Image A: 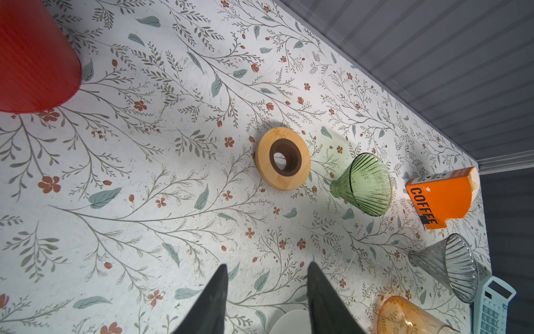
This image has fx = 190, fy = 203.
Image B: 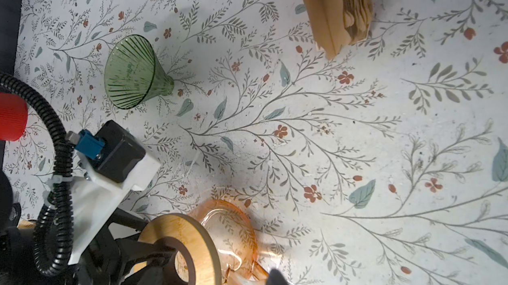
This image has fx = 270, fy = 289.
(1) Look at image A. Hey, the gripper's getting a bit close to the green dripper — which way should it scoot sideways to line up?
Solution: Right.
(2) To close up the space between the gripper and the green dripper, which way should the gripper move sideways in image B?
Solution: Left.
